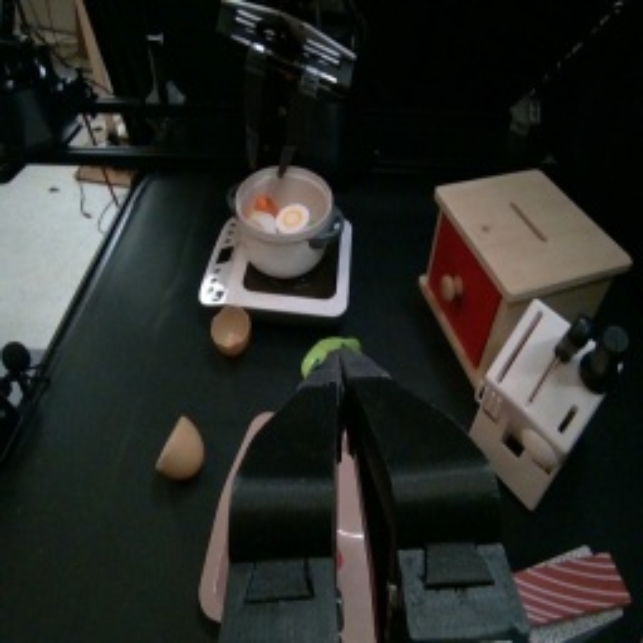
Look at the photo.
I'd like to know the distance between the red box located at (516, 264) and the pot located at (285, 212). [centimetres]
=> 27.0 centimeters
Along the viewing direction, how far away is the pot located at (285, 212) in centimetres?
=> 49.7 centimeters
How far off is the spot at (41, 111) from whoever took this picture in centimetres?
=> 61.1 centimeters
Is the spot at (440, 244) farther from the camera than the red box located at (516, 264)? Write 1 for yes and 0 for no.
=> 1
